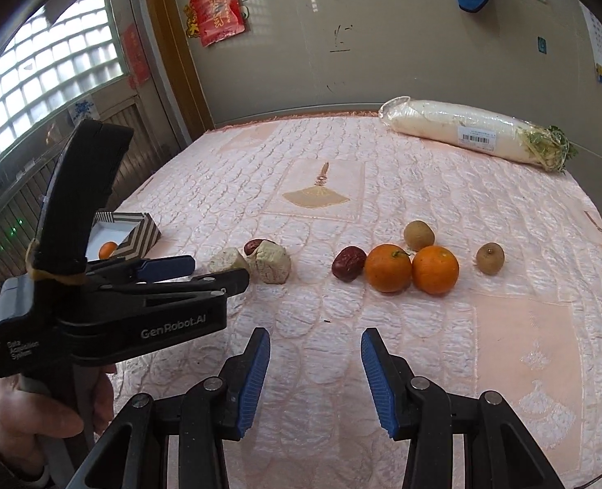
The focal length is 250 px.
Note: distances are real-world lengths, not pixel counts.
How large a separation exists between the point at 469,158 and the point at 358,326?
30.2cm

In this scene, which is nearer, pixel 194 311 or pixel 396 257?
pixel 194 311

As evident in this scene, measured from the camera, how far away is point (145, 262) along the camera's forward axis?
0.17 meters

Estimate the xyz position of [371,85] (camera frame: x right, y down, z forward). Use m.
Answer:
(0.181, -0.431, 0.560)

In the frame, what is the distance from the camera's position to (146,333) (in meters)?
0.08

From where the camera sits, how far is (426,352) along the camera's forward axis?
0.425ft

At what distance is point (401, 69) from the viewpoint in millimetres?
499

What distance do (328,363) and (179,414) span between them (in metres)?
0.10

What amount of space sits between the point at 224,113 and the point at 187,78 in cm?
18.9

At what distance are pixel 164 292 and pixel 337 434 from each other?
0.12 meters

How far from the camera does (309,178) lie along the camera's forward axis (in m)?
0.31

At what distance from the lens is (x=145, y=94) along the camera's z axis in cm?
54.3

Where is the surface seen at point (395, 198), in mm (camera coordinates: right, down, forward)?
(97, -49, 246)

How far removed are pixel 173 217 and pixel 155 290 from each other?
0.23 m

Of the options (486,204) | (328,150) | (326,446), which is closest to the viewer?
(326,446)

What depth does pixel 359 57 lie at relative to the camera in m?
0.51

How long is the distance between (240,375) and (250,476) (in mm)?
84

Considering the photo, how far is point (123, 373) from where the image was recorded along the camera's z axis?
6.03 inches

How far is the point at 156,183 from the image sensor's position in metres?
0.45

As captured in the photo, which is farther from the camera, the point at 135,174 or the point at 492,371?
the point at 135,174

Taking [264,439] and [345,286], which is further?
[345,286]

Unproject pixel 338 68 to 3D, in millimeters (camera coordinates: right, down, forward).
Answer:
(94, -477, 554)

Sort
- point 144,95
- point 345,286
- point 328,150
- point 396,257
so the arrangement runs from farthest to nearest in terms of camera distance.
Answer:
point 144,95, point 328,150, point 345,286, point 396,257
